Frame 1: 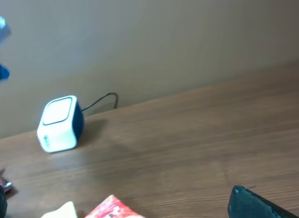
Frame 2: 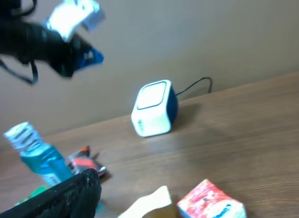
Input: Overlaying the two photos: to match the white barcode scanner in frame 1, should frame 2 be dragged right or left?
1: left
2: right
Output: 1
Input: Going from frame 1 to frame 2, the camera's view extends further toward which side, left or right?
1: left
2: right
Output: 1
